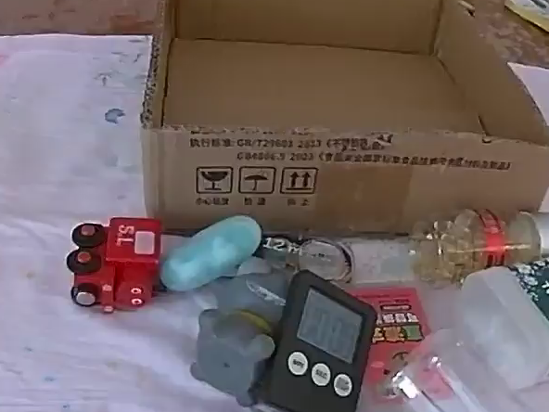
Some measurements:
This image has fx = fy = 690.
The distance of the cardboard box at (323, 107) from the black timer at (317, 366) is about 24.9 centimeters.
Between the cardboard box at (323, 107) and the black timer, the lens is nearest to the black timer.
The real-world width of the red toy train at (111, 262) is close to 4.9 centimeters.
